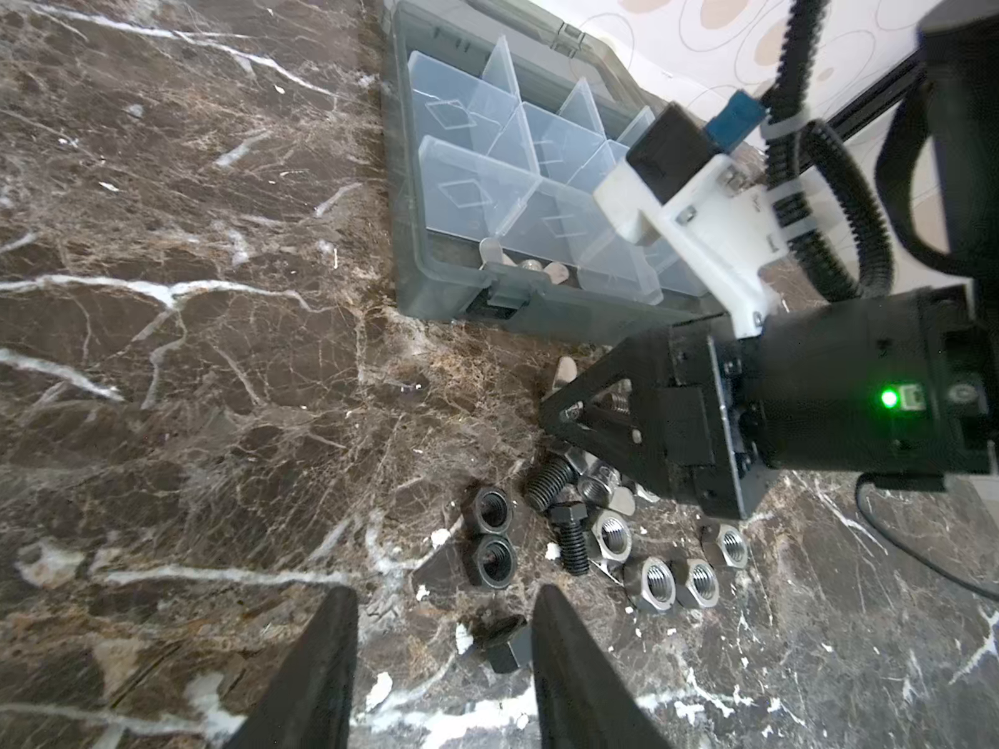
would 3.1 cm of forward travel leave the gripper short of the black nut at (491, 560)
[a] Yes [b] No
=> [a]
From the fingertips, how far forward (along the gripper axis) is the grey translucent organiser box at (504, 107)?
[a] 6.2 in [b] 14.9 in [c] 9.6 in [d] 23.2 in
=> [c]
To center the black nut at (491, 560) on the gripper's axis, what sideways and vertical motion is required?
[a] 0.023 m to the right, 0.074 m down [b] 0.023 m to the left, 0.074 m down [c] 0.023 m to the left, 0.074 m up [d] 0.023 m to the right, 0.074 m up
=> [a]
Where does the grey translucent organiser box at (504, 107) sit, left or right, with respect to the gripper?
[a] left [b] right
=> [b]
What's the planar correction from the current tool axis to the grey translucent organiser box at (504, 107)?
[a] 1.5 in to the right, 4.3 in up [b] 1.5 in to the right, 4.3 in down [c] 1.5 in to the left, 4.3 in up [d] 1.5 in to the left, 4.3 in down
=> [a]
